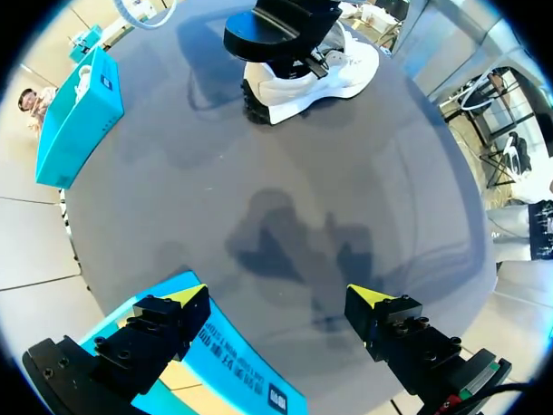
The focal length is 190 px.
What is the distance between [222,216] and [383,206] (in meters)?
0.26

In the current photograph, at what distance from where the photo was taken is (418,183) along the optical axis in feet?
0.95

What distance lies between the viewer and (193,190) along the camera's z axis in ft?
0.96

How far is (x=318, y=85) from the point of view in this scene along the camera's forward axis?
249 mm

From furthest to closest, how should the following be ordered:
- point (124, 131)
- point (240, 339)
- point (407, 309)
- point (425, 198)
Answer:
point (124, 131) → point (425, 198) → point (240, 339) → point (407, 309)

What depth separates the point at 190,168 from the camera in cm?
29.7

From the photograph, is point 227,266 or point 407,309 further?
point 227,266

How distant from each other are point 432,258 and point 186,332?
409mm

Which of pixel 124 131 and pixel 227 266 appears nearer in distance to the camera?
pixel 227 266

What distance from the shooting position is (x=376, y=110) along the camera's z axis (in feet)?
0.99

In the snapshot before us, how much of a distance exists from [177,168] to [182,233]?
0.366ft

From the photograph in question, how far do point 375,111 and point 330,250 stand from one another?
0.905 feet

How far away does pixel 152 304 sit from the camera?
0.07m

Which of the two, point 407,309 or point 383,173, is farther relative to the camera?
point 383,173

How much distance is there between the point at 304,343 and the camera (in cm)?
26.7

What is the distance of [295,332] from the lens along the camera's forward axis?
0.27 meters

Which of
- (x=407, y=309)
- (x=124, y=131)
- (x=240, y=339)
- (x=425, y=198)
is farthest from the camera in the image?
(x=124, y=131)

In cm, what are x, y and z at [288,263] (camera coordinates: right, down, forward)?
(1.8, 8.4, 28.1)

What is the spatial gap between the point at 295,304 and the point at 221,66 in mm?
482

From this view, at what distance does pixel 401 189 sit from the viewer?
0.945 ft

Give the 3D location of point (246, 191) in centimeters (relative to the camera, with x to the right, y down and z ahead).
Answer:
(-4.7, -2.4, 29.2)

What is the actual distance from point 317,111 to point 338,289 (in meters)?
0.30

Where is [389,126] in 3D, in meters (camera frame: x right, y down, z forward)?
(0.216, -0.159, 0.299)
